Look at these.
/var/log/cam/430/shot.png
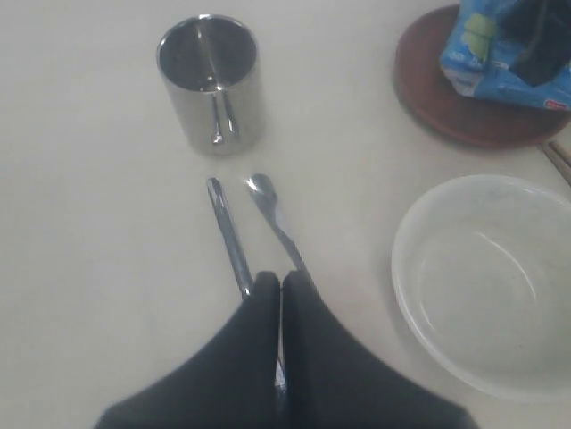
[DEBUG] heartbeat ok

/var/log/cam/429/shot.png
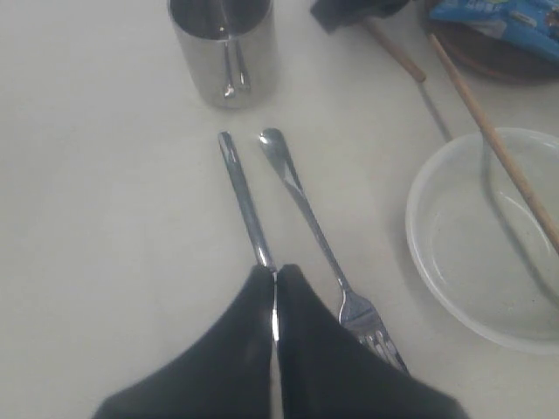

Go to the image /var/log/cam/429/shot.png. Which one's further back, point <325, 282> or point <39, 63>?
Point <39, 63>
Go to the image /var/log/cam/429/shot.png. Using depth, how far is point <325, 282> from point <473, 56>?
220 mm
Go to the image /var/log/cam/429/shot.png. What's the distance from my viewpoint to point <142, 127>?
342 mm
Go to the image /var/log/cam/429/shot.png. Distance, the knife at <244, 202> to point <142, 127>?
108 mm
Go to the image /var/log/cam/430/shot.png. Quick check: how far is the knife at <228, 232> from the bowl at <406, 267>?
126 mm
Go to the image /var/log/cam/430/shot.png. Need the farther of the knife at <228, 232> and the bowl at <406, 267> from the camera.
The knife
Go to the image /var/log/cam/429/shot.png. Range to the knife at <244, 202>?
306 mm
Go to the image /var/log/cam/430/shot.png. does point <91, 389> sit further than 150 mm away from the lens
Yes
